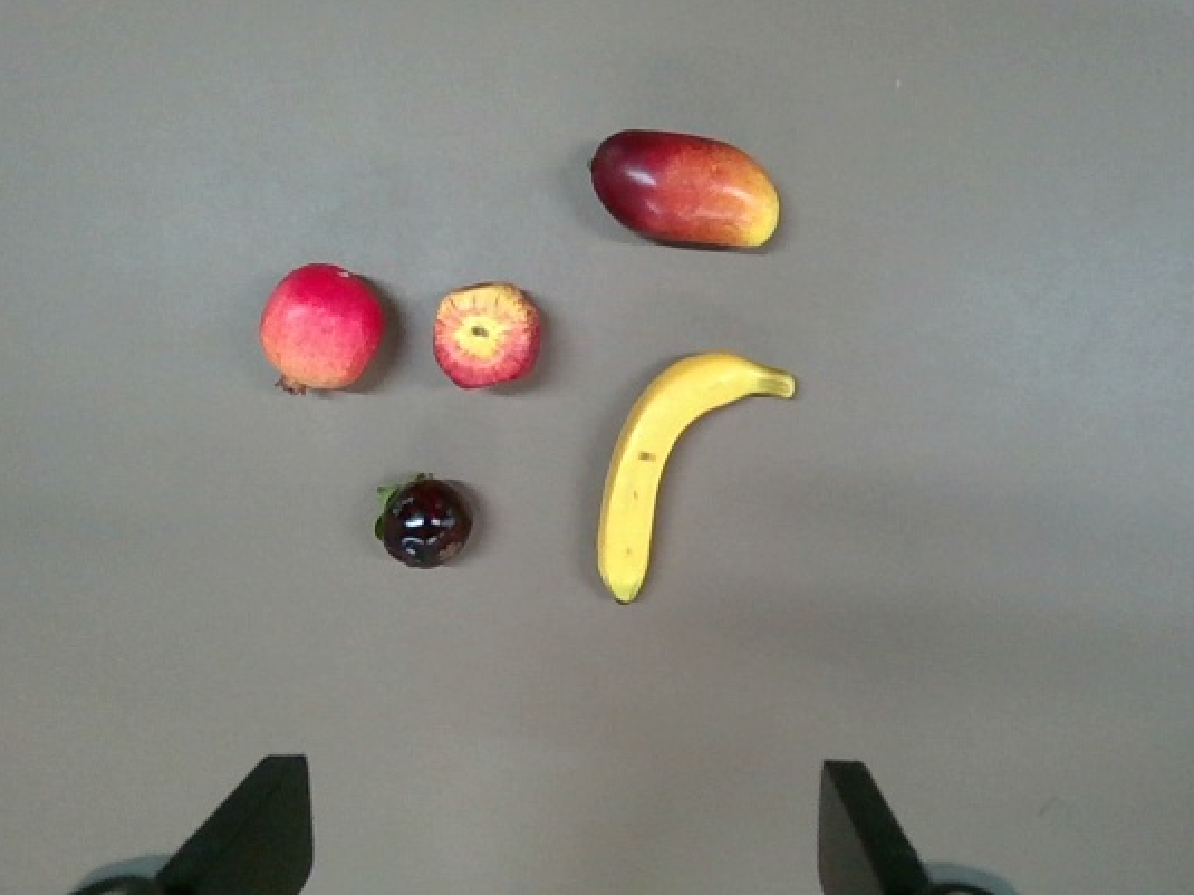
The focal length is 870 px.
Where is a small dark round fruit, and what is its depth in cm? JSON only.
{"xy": [425, 521], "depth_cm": 57.1}
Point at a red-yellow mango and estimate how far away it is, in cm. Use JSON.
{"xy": [684, 188], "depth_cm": 52.7}
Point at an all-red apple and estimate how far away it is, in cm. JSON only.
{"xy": [324, 326], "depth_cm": 53.1}
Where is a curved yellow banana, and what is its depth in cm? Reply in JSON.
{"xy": [657, 460], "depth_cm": 56.9}
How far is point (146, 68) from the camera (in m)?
0.57
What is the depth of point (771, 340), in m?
0.59
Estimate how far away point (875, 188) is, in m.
0.58
